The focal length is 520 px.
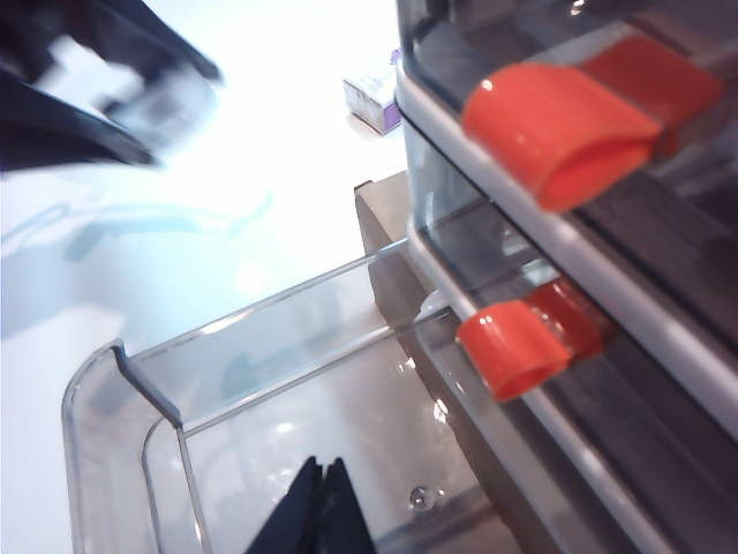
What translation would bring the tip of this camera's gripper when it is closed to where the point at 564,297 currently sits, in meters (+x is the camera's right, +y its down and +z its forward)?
(0.045, -0.033, 0.003)

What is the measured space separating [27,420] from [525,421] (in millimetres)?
275

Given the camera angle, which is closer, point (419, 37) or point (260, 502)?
point (419, 37)

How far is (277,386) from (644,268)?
0.239 metres

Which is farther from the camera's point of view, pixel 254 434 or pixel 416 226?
pixel 254 434

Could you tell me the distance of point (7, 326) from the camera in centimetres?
33.5

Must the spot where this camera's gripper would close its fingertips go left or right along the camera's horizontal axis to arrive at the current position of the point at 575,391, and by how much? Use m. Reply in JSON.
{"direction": "right", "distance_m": 0.051}

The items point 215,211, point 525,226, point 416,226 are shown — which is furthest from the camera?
point 215,211

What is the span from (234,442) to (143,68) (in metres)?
0.185

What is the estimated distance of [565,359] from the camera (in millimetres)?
93

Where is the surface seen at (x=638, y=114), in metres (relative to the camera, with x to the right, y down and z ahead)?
(0.031, -0.019, 0.061)

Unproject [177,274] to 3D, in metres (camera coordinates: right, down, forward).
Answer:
(-0.130, -0.001, 0.345)

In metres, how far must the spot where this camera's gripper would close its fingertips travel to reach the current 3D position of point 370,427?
0.175

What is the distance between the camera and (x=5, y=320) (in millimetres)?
338

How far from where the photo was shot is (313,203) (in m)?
0.371

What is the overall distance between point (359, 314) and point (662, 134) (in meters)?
0.254

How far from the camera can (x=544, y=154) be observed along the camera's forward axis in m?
0.059

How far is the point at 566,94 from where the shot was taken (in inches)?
2.45

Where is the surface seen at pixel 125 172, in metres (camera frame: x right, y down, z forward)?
(-0.198, -0.081, 0.416)

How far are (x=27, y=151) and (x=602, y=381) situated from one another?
0.237 metres

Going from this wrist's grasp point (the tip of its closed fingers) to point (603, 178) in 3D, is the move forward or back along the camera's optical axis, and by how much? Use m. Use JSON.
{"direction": "back", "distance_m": 0.034}

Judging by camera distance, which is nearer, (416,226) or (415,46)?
(415,46)

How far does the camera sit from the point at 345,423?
0.883ft

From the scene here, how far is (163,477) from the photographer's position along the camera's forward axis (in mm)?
263

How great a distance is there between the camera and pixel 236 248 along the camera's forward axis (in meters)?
0.352

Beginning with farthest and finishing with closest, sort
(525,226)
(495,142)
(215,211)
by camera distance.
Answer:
(215,211), (525,226), (495,142)

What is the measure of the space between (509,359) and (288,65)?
0.457m
